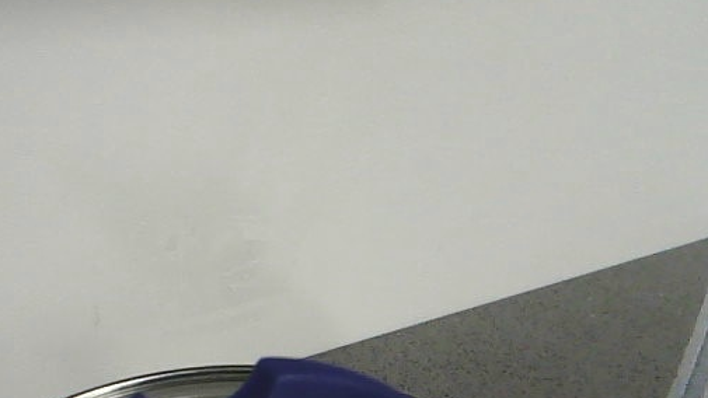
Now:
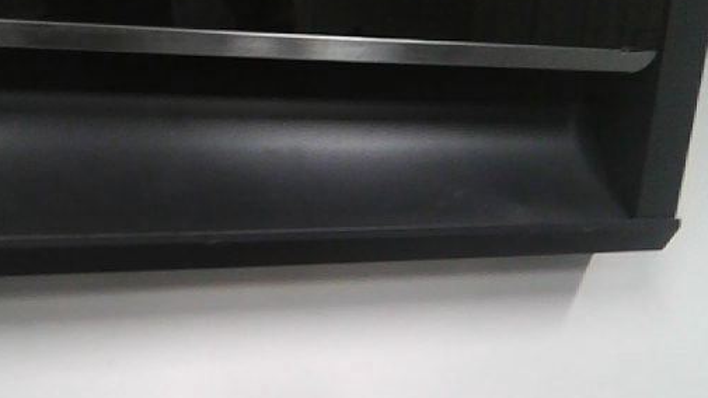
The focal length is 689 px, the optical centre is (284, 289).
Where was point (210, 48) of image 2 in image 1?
out of view
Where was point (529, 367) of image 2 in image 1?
[337, 59]
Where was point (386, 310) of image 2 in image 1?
out of view
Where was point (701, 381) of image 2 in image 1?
[554, 76]
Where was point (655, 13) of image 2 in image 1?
out of view
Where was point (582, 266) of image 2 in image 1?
out of view
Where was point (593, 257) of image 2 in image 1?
out of view
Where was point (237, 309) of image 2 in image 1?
out of view
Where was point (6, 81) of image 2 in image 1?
out of view
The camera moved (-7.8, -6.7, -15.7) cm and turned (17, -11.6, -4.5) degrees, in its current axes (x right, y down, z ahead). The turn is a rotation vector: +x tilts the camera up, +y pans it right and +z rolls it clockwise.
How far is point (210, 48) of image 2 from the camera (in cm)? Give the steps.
In image 1: out of view, so can't triangulate
Estimated depth ≈ 35.3 cm
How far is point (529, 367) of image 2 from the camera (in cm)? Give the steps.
In image 1: (337, 59)
Lens distortion: small
With the camera's turn undone = (337, 59) rotated by (-17, 11.6, 4.5) degrees = (486, 278)
Parallax in y = 278 - 367 = -89 px
Pixels from centre = 278 - 289 = -11 px
Depth = (focal length · move down - pixels from centre · move ahead) / parallax = (689 · (-6.7) - (-11) · (-15.7)) / (-89) = (-4616.3 - 172.7) / (-89) = -4789 / (-89) = 53.8 cm
